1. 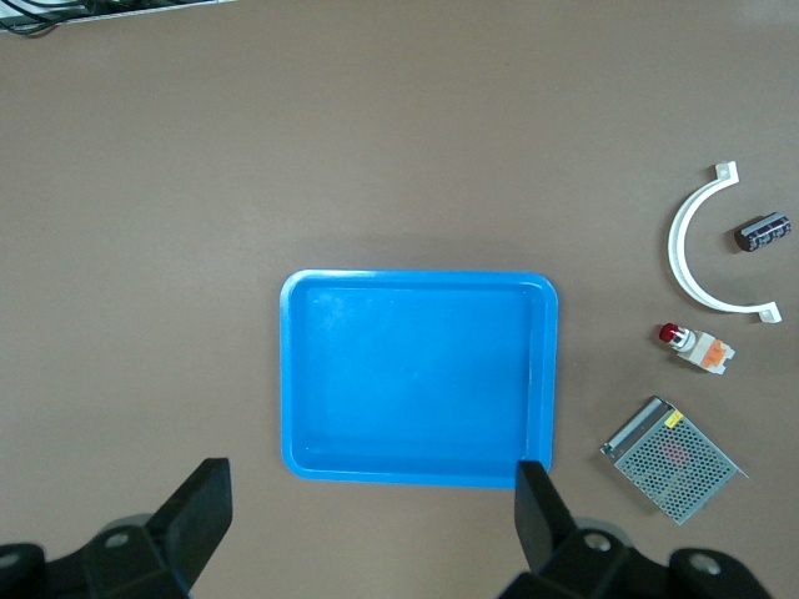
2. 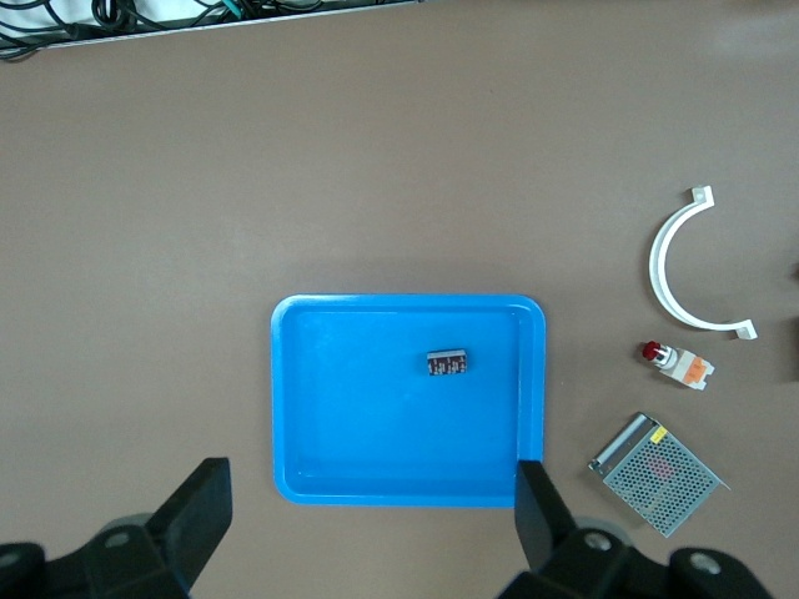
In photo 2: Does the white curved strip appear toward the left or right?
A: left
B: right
B
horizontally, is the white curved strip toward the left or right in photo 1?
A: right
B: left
A
